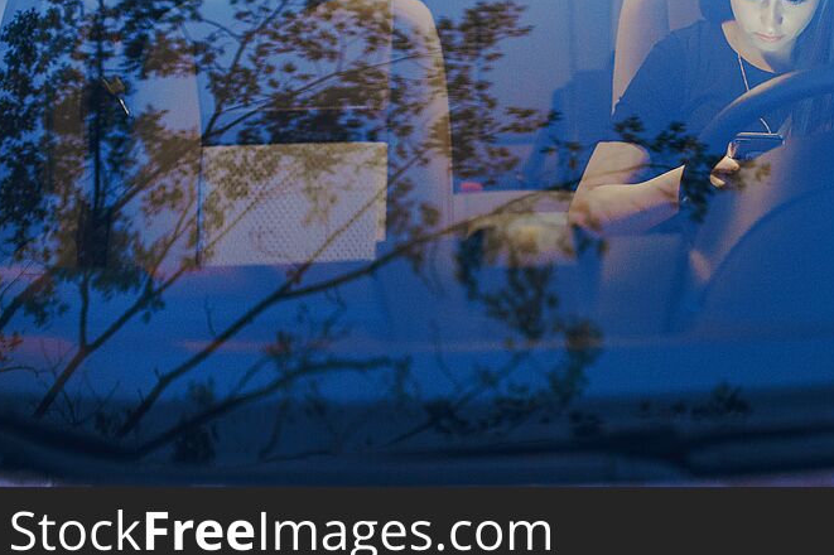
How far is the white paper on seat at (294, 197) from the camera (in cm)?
168.6
